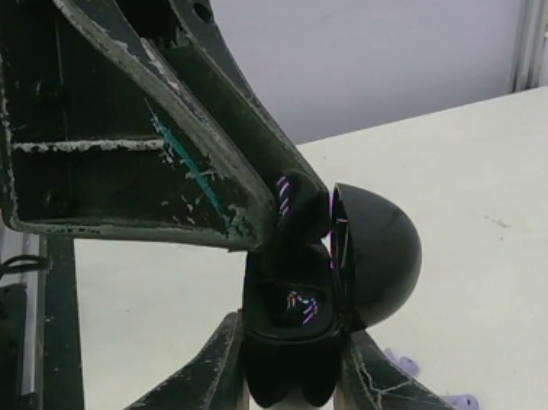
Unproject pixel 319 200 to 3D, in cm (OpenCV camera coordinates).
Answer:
(1.1, -0.1, 13.3)

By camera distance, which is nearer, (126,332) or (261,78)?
(126,332)

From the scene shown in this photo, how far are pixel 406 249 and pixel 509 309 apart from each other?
410 millimetres

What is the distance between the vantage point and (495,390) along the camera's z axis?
40.7cm

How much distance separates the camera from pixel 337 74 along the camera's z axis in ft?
2.62

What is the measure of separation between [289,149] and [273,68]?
0.65m

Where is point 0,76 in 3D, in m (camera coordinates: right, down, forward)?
(-0.070, -0.033, 0.151)

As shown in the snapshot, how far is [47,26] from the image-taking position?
0.16 m

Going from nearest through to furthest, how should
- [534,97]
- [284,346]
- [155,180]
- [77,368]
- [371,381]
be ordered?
1. [371,381]
2. [284,346]
3. [155,180]
4. [77,368]
5. [534,97]

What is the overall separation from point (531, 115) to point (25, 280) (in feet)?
2.18

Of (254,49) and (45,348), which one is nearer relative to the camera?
(45,348)

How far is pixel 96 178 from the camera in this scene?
154 millimetres

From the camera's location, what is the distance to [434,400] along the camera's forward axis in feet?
0.28

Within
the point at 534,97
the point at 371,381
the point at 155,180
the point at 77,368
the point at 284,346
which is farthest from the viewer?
the point at 534,97

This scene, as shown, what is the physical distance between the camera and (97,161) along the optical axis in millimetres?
152

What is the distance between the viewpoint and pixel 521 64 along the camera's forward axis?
86.2cm

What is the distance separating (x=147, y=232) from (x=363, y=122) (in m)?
0.73

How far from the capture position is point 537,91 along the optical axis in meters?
0.83

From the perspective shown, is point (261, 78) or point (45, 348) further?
point (261, 78)

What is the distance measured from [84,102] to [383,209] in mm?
84

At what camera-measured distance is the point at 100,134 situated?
15.1cm

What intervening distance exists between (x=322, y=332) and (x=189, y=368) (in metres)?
0.03

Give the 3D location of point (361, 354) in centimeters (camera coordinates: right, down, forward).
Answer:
(1.7, 2.9, 10.9)
